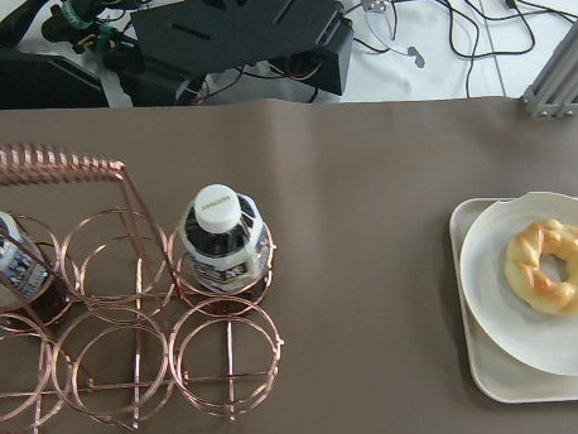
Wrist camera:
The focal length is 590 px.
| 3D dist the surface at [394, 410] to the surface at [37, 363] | 13 in |
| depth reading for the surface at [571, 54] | 25 in |
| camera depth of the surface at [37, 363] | 22 in |
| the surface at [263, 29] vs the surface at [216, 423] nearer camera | the surface at [216, 423] |
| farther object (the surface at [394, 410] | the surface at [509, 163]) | the surface at [509, 163] |
